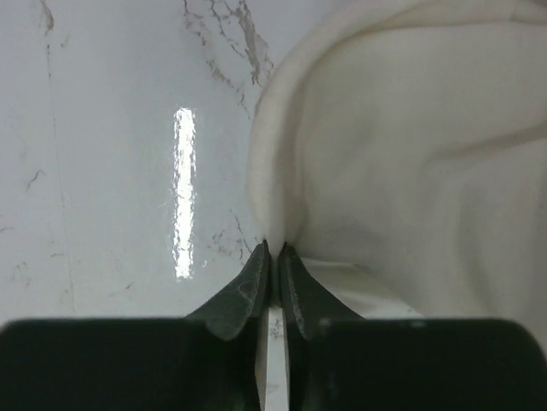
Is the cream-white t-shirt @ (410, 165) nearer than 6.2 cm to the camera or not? No.
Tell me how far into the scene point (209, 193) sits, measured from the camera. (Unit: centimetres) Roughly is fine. 15 cm.
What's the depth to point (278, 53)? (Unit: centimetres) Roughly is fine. 13 cm.
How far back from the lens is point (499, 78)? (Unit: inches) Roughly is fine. 5 in.
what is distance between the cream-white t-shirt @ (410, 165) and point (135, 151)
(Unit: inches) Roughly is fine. 4 in.
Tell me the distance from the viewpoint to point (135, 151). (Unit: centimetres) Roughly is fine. 15 cm.
